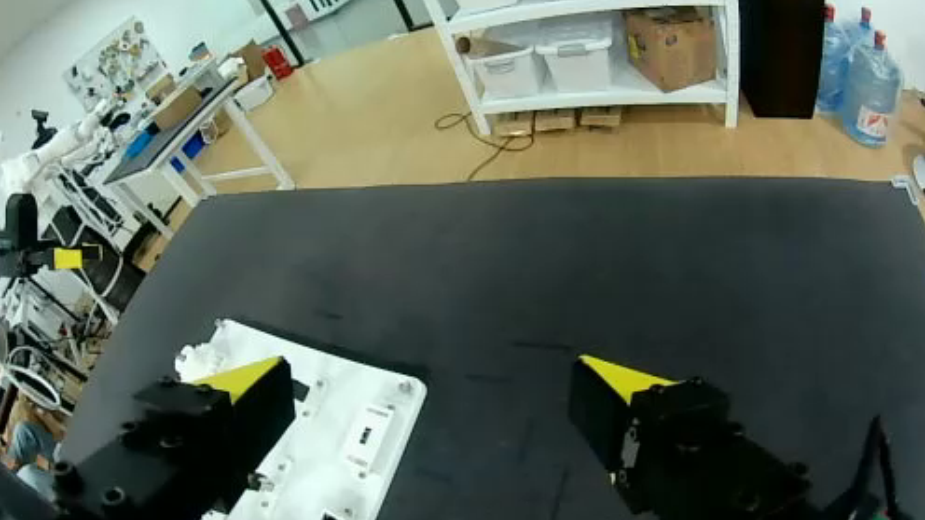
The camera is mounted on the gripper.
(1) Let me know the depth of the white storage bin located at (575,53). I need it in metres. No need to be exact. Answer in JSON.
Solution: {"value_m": 1.30}
